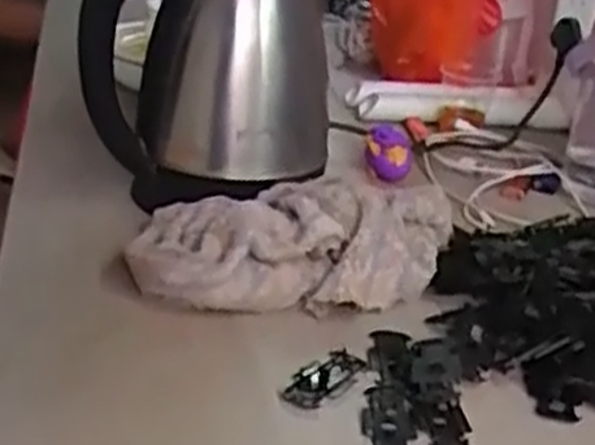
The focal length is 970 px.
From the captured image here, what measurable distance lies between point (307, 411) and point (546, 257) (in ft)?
0.733

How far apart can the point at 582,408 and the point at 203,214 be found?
10.99 inches

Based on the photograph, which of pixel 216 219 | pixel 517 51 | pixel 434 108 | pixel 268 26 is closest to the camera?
pixel 216 219

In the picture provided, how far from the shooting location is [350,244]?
668 mm

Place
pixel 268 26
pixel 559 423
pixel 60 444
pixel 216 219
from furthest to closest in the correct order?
pixel 268 26 > pixel 216 219 > pixel 559 423 > pixel 60 444

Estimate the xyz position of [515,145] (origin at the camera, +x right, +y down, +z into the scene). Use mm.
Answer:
(226, -79, 1002)

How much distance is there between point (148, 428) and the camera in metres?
0.524

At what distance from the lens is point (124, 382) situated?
0.559 meters

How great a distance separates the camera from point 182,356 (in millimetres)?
599

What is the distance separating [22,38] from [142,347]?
62.60 inches

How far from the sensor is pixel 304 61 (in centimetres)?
79.2

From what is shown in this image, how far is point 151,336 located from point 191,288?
4.3 cm

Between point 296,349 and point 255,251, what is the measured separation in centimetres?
7.5

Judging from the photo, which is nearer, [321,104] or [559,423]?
[559,423]

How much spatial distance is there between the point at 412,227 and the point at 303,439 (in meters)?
0.213

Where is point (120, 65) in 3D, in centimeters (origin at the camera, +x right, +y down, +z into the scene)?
(-16.7, -14.8, 91.4)

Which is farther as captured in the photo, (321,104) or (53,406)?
(321,104)

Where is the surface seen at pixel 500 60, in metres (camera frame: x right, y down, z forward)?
(0.252, -0.201, 1.193)

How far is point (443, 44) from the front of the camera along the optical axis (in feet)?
3.910

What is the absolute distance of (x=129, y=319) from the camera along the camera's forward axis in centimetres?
61.7

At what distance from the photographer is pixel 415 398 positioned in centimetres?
56.1

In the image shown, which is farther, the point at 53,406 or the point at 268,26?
the point at 268,26

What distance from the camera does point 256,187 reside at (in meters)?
0.732
